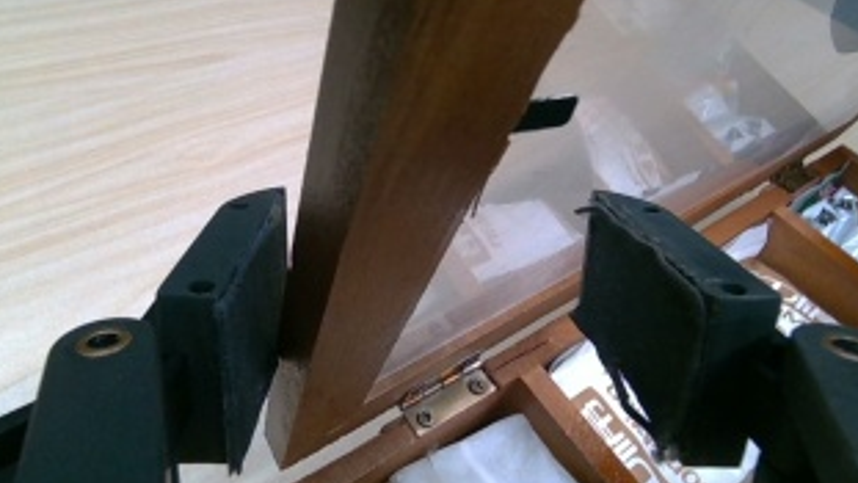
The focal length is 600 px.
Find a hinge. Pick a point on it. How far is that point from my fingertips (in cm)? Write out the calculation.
Where the fingertips would meet: pixel (440, 247), depth ≈ 11.4 cm
Hinge: pixel (442, 396), depth ≈ 14.4 cm
Forward = object depth − fingertip depth = 14.4 − 11.4 = 3.0 cm
Right of the fingertips ≈ 0.3 cm
Down from the fingertips ≈ 3.8 cm
Distance = √(forward² + right² + down²) = √(3.0² + 0.3² + 3.8²) = 4.9 cm
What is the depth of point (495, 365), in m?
0.151
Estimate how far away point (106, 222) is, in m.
0.222
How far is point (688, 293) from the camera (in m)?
0.073
